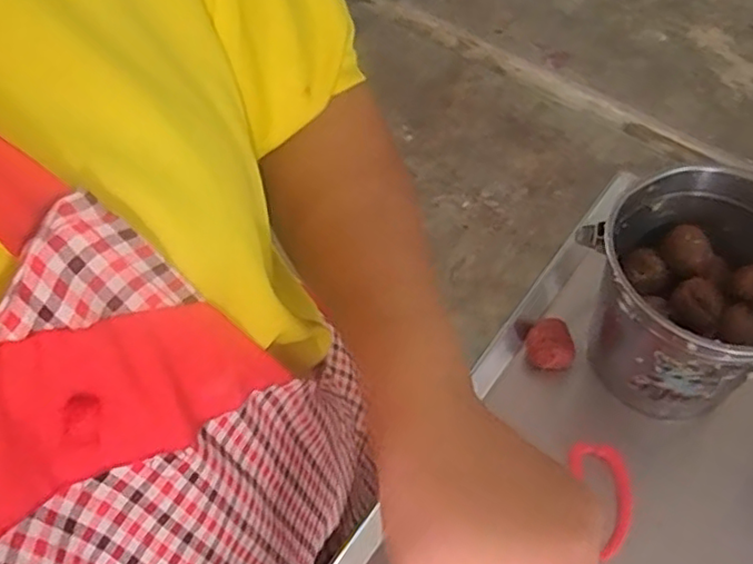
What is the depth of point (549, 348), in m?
0.46
